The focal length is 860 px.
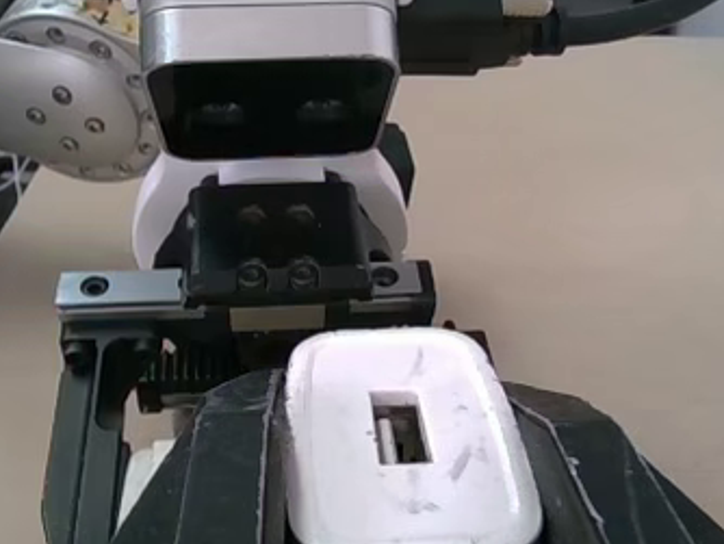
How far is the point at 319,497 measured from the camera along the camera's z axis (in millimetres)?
73

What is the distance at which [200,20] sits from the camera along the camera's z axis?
0.450 ft

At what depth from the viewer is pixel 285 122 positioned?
16.3cm

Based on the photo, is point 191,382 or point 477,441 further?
point 191,382

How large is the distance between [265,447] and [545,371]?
0.178 metres

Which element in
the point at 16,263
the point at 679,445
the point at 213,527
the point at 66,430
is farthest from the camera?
the point at 16,263

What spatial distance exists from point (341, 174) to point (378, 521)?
13.5 cm

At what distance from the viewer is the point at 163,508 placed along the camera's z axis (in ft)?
0.222

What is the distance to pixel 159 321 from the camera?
0.562 feet

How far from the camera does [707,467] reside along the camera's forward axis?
0.677 ft

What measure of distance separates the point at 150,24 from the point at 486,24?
2.40 inches

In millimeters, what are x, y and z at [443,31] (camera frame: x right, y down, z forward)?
(15, -44, 159)

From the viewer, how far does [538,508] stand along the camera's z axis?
7.3cm

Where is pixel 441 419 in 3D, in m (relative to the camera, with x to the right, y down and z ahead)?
(0.007, 0.014, 0.081)

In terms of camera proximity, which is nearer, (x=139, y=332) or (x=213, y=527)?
(x=213, y=527)

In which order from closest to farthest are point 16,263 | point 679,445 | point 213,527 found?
point 213,527
point 679,445
point 16,263

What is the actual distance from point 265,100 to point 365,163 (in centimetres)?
5.2

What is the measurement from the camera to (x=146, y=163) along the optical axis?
0.257m

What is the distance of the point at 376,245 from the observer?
0.684ft

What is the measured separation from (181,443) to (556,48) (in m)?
0.118

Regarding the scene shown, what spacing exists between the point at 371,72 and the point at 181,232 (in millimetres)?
65

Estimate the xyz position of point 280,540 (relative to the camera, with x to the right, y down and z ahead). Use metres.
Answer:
(-0.006, 0.021, 0.066)

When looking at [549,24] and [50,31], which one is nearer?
[549,24]
